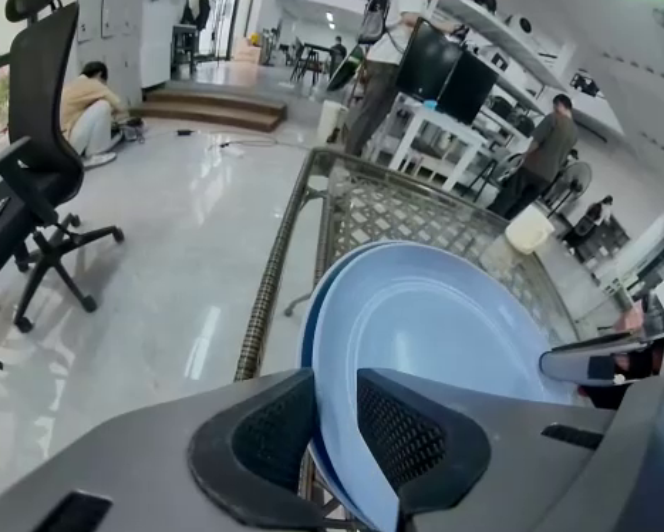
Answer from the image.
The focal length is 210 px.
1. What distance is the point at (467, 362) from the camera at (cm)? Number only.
15.4
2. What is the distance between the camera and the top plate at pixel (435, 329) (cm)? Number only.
15.9
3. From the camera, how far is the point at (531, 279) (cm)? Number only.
38.3
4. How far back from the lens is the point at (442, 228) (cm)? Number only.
37.6
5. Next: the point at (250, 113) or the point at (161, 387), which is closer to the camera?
point at (161, 387)
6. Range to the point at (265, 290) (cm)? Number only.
17.9
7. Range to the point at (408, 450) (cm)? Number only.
6.6
